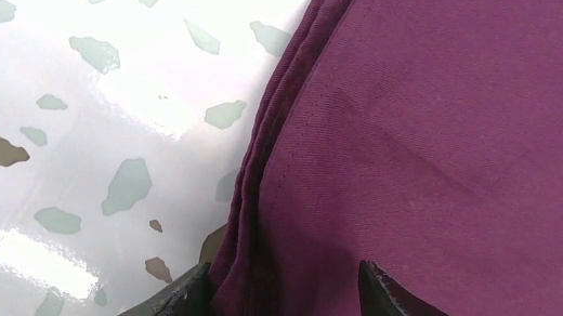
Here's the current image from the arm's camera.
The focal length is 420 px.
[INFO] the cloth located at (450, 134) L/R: right
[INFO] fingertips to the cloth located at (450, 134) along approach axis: 4 centimetres
